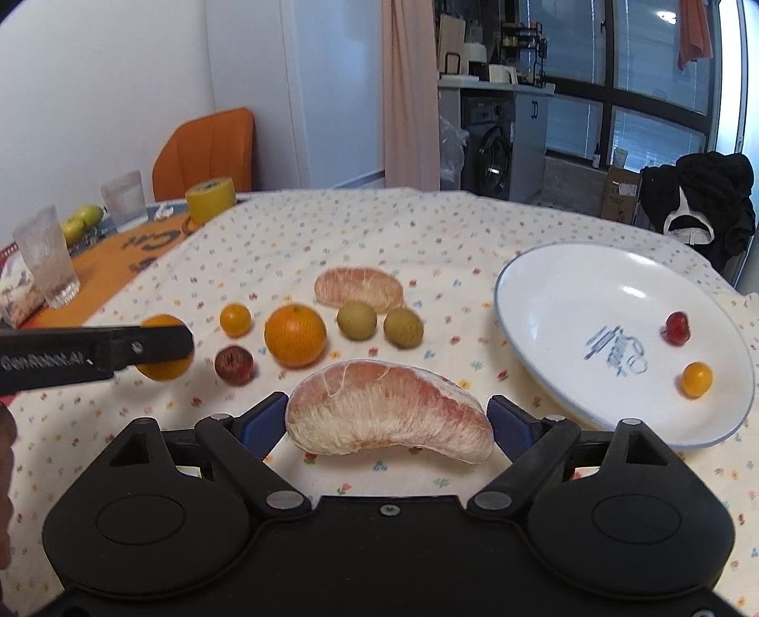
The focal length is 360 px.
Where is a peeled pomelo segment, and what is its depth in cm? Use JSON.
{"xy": [389, 413], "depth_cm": 12.3}
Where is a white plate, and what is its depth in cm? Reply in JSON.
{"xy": [569, 294], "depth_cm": 25.8}
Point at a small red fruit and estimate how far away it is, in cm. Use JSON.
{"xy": [676, 328], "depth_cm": 20.4}
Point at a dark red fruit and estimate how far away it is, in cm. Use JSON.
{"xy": [234, 364], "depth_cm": 20.8}
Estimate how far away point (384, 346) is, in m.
0.24
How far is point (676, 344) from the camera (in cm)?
21.0
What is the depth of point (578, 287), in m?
0.26
